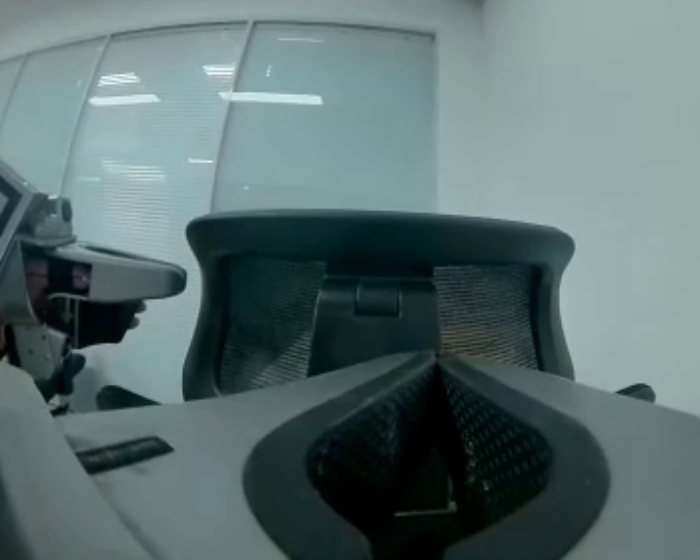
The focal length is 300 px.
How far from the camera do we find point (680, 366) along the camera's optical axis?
359mm

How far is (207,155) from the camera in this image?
1484 millimetres

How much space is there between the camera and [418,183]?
1.39 metres

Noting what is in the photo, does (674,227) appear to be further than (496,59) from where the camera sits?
No

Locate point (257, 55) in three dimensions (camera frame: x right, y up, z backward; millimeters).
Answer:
(-584, 1167, -1396)

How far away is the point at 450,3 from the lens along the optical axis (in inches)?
48.12

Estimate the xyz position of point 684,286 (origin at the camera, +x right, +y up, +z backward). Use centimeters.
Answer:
(57.6, -5.9, -34.1)

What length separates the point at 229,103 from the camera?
4.726ft

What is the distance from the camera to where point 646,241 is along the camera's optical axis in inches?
16.65

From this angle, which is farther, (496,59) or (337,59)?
(337,59)

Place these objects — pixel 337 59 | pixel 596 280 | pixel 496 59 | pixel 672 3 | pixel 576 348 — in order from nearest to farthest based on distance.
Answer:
pixel 672 3
pixel 596 280
pixel 576 348
pixel 496 59
pixel 337 59

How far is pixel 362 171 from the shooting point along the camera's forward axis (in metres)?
1.41

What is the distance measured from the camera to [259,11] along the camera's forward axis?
4.439 ft

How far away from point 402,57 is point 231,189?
1131mm

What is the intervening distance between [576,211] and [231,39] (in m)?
1.93

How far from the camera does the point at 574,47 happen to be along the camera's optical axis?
52.5 cm

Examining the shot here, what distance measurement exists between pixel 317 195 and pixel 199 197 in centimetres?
61.8

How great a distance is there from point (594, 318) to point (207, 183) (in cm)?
170.2

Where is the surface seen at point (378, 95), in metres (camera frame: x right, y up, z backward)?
(0.103, 0.927, -1.354)

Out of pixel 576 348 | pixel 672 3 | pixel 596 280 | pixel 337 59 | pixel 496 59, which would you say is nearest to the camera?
pixel 672 3

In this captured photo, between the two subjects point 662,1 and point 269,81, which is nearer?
point 662,1

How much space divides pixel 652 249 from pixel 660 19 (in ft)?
1.63

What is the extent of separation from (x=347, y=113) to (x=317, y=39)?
501mm
